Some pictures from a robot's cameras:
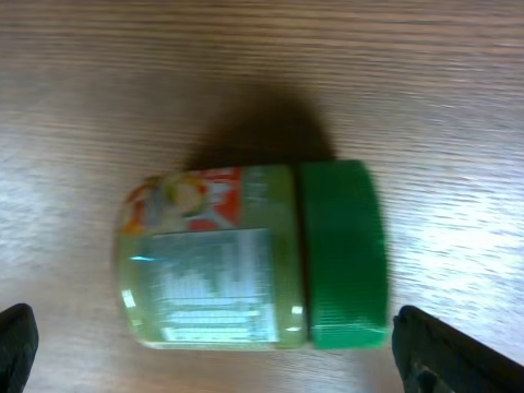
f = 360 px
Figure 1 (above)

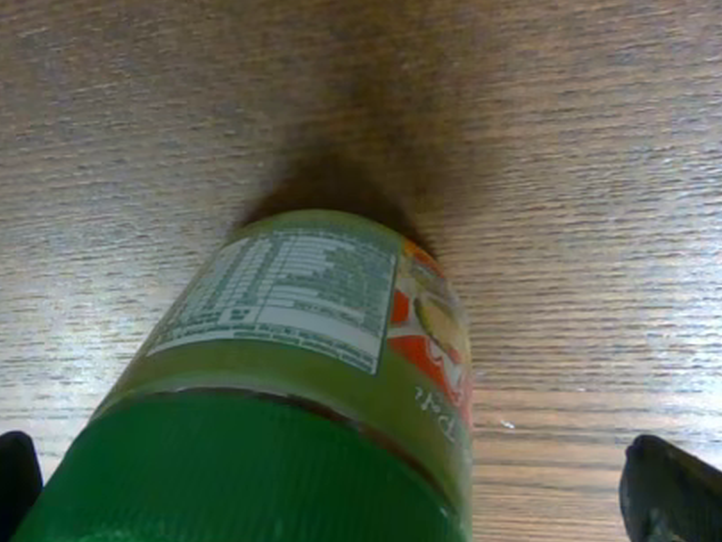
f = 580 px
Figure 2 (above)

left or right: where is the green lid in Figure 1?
right
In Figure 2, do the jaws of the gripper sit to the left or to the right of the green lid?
right
